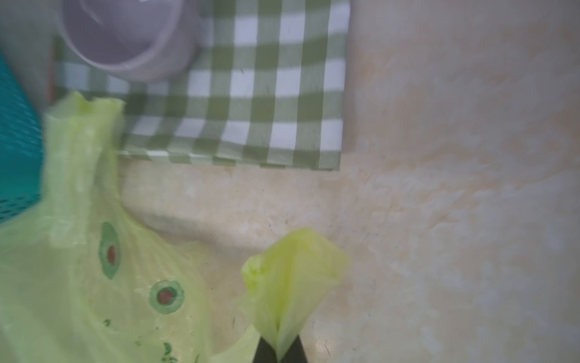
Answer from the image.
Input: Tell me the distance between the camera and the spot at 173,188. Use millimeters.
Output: 229 mm.
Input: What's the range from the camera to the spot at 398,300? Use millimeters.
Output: 202 mm.
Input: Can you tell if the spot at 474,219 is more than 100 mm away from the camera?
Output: Yes.
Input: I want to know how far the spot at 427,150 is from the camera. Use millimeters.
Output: 205 mm.
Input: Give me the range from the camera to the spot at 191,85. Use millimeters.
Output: 223 mm.
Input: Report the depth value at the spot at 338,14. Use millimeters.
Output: 199 mm.
